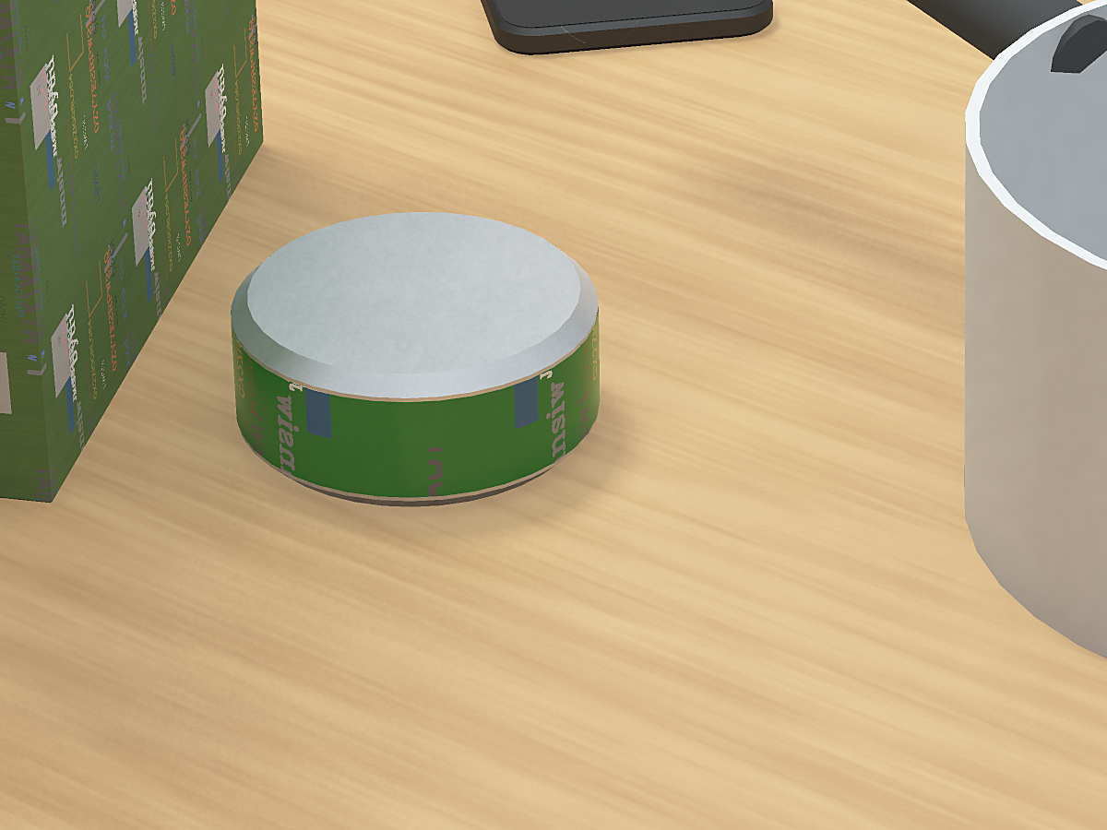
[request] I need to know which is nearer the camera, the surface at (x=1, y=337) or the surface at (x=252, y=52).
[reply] surface at (x=1, y=337)
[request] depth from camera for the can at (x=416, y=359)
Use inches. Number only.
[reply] 40.2
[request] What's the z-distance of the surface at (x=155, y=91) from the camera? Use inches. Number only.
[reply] 42.8
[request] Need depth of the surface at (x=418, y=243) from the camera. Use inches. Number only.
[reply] 42.1
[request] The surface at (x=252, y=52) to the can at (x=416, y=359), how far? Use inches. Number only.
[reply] 6.9
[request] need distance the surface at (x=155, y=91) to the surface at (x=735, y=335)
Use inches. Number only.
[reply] 6.0
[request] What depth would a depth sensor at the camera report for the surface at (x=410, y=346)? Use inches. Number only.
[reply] 40.4
